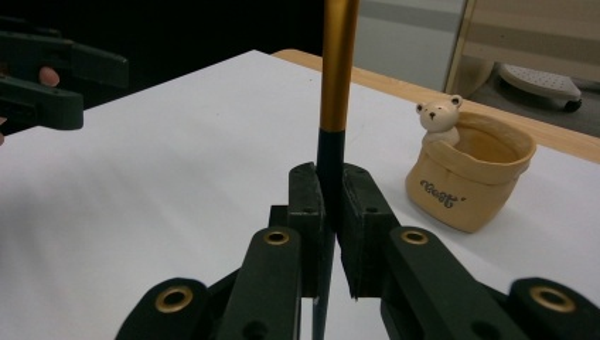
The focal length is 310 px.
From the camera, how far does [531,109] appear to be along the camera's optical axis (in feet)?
5.13

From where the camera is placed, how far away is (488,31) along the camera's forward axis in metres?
1.24

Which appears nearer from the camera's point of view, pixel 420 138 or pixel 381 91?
pixel 420 138

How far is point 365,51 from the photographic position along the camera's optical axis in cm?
161.1

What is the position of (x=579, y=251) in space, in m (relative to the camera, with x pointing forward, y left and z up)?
(0.241, -0.221, -0.065)

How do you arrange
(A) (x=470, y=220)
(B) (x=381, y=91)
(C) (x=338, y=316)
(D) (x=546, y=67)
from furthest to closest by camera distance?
1. (D) (x=546, y=67)
2. (B) (x=381, y=91)
3. (A) (x=470, y=220)
4. (C) (x=338, y=316)

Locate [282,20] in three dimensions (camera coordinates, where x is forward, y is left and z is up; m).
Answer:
(1.417, 0.079, 0.689)

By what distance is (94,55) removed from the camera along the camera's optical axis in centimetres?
23.9

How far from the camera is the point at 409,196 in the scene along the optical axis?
288 mm

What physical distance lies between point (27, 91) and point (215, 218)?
0.554 feet

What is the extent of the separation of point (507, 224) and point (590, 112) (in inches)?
70.55

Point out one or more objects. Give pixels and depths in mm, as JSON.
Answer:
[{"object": "pen", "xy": [333, 106], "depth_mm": 74}]

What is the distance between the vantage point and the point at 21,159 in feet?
1.27

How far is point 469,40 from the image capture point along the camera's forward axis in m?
1.31

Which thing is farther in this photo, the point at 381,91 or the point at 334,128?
the point at 381,91

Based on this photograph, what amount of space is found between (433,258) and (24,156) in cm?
50.6

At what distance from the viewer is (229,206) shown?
30.4 centimetres

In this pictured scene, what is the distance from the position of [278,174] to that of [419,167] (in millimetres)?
145
